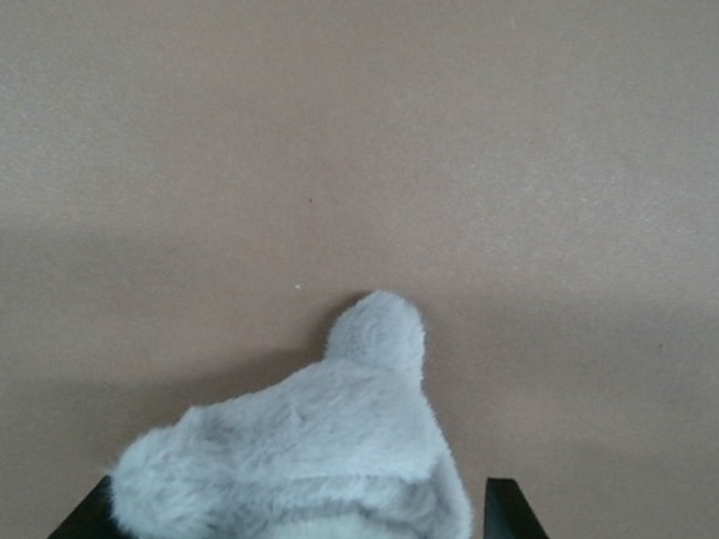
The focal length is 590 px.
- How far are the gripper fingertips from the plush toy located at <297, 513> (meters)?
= 0.036
